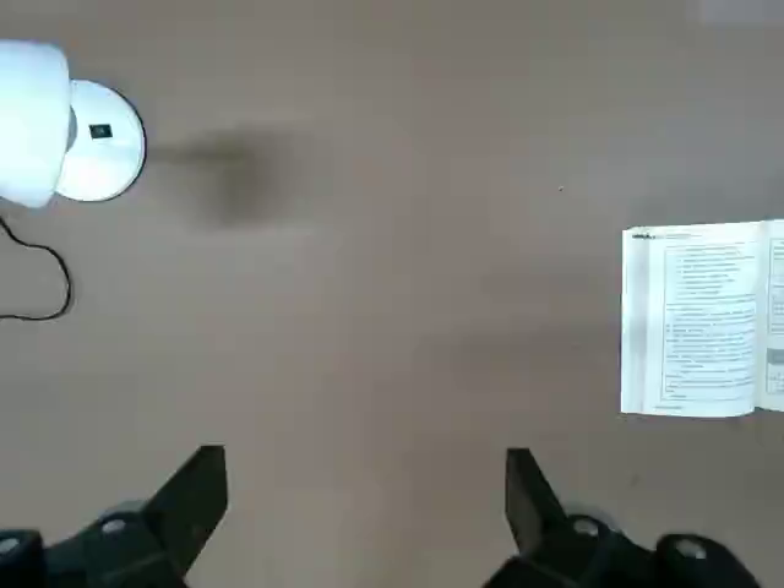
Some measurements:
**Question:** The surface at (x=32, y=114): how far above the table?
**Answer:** 0.287 meters

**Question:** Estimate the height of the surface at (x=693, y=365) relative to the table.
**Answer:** 0.031 meters

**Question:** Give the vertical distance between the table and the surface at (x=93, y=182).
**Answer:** 0.015 meters

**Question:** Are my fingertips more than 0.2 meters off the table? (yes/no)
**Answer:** yes

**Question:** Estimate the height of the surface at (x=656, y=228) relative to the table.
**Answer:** 0.023 meters

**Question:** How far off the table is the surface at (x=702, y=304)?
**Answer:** 0.035 meters

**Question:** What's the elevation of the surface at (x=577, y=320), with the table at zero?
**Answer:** 0.000 meters

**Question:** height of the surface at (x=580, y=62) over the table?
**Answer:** 0.000 meters

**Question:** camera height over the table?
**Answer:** 0.597 meters

